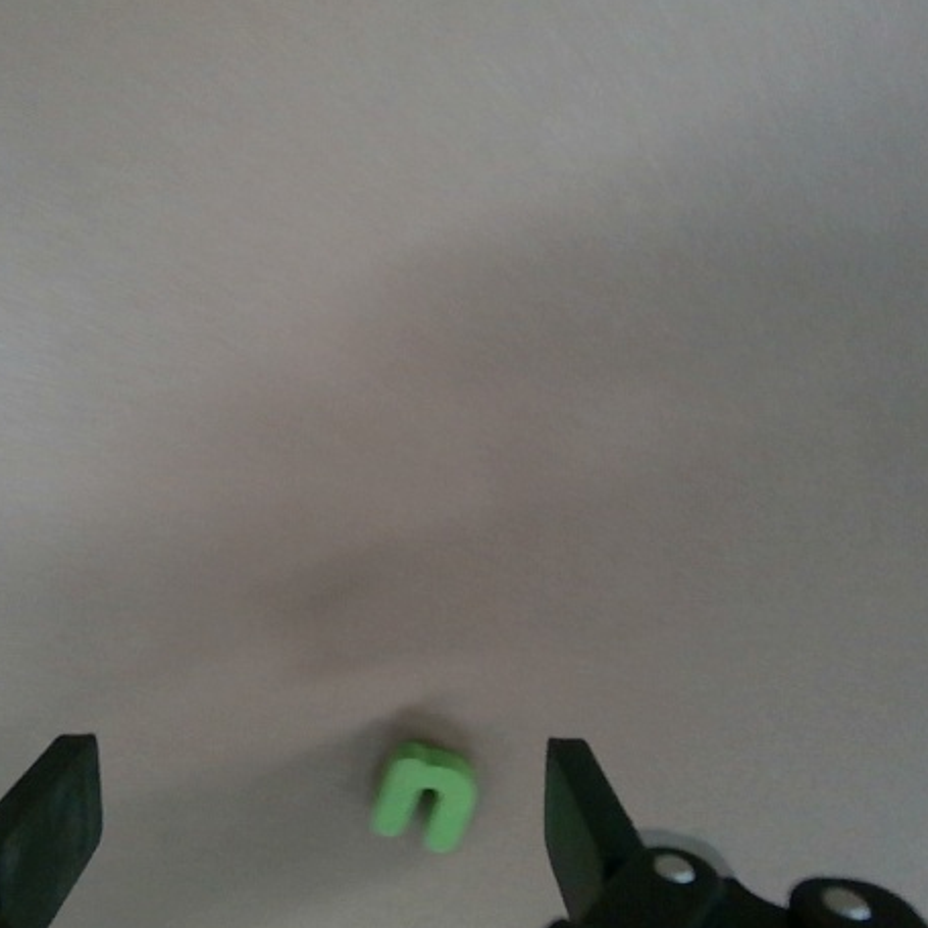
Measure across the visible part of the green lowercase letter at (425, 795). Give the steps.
Real size ≈ 2.5 cm
Edge pixels: (382, 782), (472, 811)
Size in pixels = √((472 − 382)² + (811 − 782)²) = 95 px
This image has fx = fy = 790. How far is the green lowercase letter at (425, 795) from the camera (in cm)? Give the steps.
Depth = focal length × real size ÷ size in pixels = 790 × 2.5 ÷ 95 = 20.8 cm
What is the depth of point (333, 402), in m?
0.186
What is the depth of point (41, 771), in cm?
13.4
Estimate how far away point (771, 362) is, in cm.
18.5
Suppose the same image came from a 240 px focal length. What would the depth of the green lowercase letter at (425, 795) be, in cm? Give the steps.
Depth = focal length × real size ÷ size in pixels = 240 × 2.5 ÷ 95 = 6.3 cm
